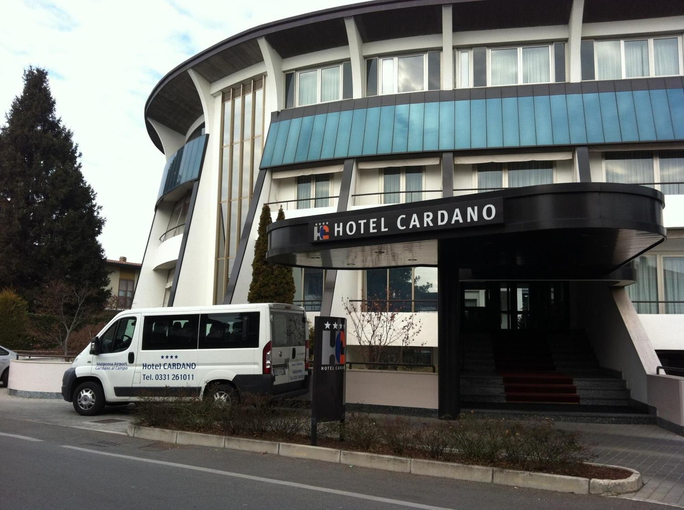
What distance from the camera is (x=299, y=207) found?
2303 centimetres

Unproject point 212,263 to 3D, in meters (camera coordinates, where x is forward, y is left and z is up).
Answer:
(25.09, 5.45, -0.38)

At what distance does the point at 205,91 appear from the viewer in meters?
26.2

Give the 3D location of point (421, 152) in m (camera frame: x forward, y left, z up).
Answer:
(20.31, -2.72, 3.49)

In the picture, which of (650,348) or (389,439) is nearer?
(389,439)

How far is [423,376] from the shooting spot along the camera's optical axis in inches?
501

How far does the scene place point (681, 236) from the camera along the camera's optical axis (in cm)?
1928

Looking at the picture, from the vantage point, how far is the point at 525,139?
19406 millimetres

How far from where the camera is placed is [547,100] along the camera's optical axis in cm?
1988

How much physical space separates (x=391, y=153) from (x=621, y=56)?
868 cm

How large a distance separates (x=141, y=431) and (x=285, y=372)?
10.2ft

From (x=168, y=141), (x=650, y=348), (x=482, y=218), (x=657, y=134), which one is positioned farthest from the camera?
(x=168, y=141)

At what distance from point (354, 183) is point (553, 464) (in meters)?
15.2

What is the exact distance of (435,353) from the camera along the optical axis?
822 inches

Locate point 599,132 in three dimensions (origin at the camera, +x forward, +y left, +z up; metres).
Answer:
(19.12, -8.28, 3.95)

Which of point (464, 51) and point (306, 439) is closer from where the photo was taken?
point (306, 439)

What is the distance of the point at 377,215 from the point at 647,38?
1533cm

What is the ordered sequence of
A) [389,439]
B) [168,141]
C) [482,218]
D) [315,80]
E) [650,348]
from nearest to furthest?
[389,439] → [482,218] → [650,348] → [315,80] → [168,141]

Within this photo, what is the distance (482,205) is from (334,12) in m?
13.9

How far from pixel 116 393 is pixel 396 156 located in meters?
12.4

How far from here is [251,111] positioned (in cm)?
2477

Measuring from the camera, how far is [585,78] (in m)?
20.6

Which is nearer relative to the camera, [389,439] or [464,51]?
[389,439]
